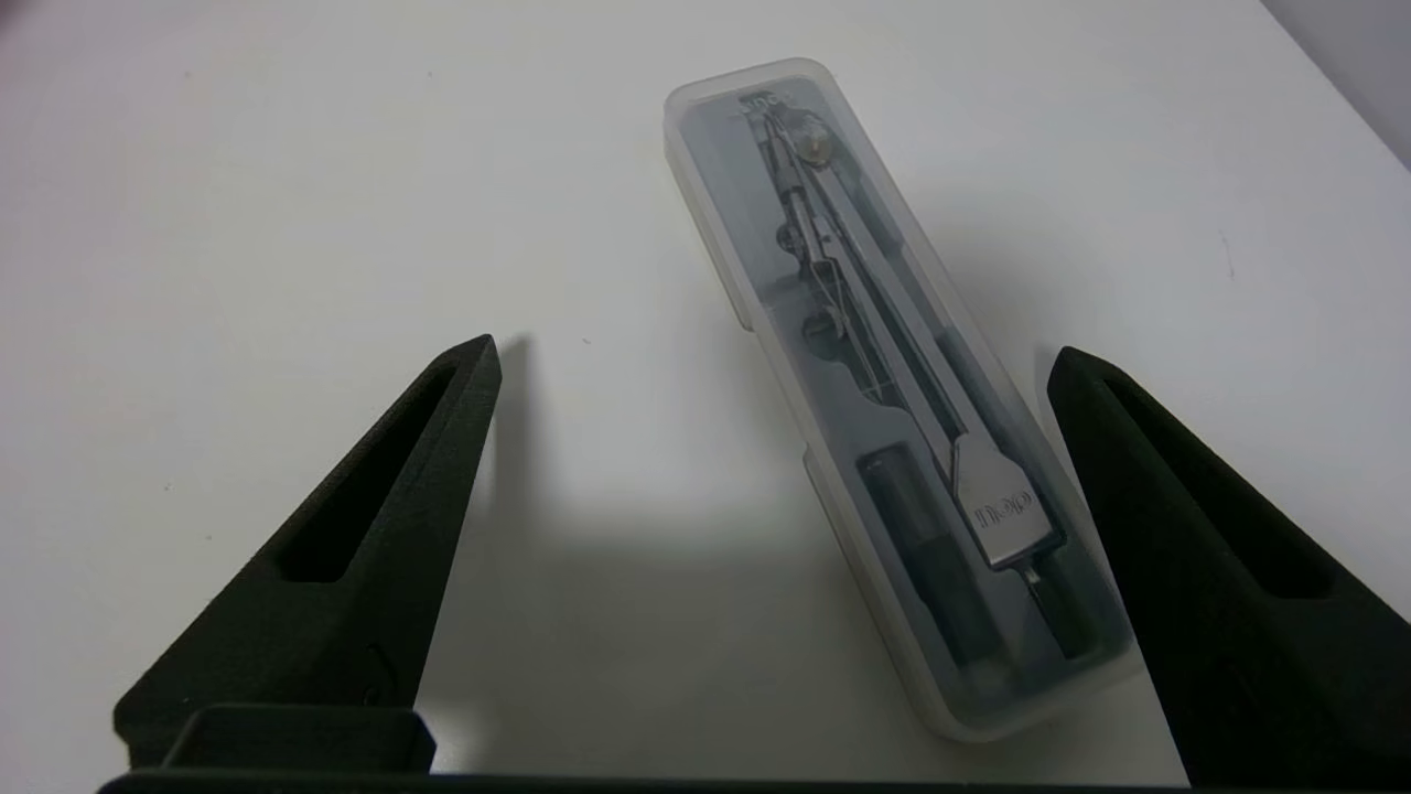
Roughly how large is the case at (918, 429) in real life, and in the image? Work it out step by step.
Actual size ≈ 14.2 cm
Opposite edges: (753, 69), (1048, 713)
Size in pixels = √((1048 - 753)² + (713 - 69)²) = 708 px
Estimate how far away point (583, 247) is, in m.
0.155
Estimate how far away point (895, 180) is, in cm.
16.7
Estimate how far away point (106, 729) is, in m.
0.113
